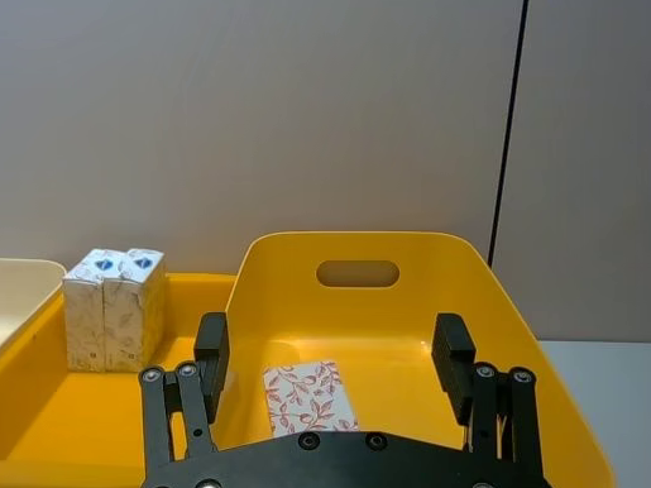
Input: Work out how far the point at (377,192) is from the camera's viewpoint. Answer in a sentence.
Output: The camera is separated from the point at (377,192) by 465 mm.
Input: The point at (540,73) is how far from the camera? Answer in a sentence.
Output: Relative to the camera, the point at (540,73) sits at a depth of 416 mm.
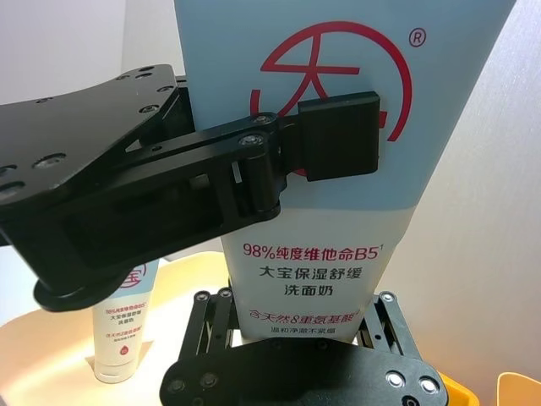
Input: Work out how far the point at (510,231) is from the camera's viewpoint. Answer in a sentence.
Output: The camera is separated from the point at (510,231) by 349 mm.
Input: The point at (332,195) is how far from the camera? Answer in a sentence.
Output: Relative to the camera, the point at (332,195) sits at a depth of 88 mm.
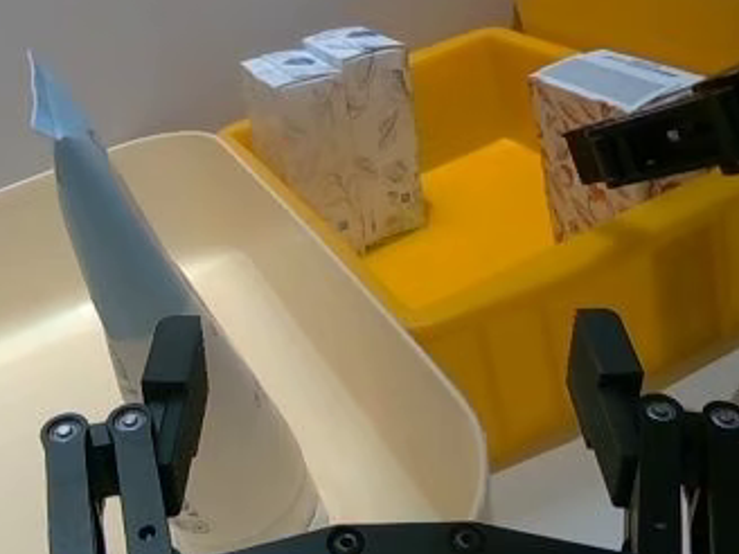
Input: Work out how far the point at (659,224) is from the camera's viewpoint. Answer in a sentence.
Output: The camera is separated from the point at (659,224) by 291 mm.
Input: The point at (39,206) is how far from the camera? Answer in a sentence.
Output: Relative to the camera, the point at (39,206) sits at a depth of 455 mm.
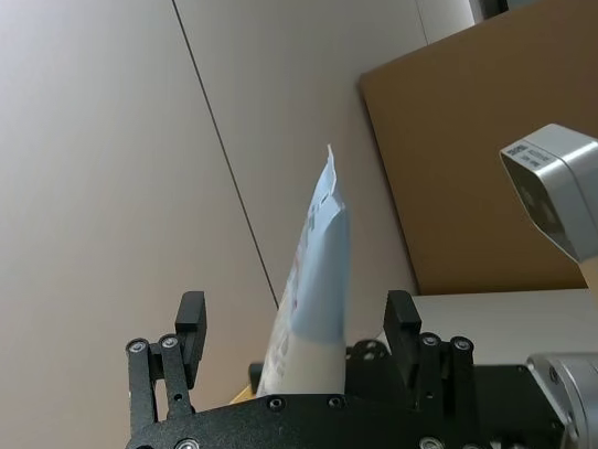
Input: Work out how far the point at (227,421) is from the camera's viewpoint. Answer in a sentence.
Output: The camera is separated from the point at (227,421) by 123 mm.
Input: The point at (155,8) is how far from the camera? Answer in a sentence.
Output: Relative to the camera, the point at (155,8) sits at a depth of 555 mm.
